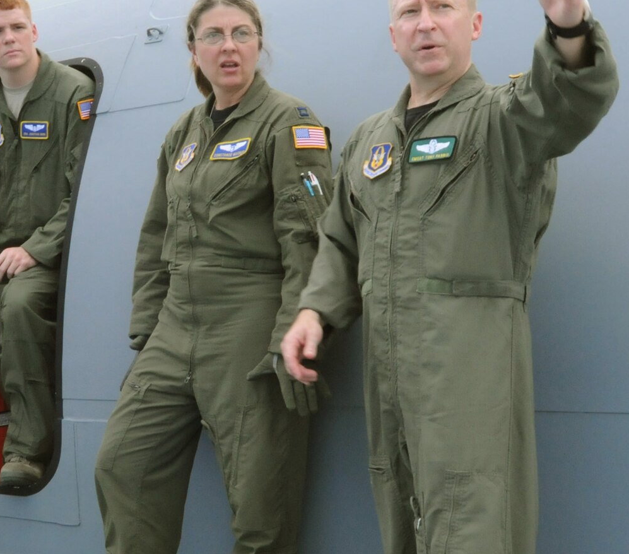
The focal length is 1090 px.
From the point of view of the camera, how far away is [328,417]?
2985 mm

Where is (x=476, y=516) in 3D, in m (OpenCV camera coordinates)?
(0.32, 0.48, 2.25)

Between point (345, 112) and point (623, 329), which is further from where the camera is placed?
point (345, 112)

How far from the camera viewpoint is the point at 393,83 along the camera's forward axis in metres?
3.01

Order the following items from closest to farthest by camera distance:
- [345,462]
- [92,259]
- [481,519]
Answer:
1. [481,519]
2. [345,462]
3. [92,259]

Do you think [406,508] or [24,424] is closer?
[406,508]

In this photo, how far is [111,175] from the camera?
3534 mm

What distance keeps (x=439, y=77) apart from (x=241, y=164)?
0.69 m

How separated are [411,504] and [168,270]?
1.12m

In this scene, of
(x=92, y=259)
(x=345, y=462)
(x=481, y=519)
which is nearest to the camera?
(x=481, y=519)

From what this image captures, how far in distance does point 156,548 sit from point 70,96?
5.37 ft

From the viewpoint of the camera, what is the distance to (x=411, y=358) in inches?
93.4

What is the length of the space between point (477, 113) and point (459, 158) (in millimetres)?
107

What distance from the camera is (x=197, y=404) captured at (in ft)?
9.79

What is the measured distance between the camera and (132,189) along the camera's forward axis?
348 cm

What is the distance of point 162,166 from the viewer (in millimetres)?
3238

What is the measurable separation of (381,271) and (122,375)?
1.21 metres

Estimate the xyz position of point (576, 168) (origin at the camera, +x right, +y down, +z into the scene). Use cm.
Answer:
(62, -26, 267)

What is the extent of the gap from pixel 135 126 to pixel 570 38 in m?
1.79

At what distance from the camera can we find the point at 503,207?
7.73 ft

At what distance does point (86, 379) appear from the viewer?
3.43 meters

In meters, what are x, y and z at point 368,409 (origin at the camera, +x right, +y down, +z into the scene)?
(0.12, 0.30, 2.53)

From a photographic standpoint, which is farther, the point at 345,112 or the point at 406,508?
the point at 345,112
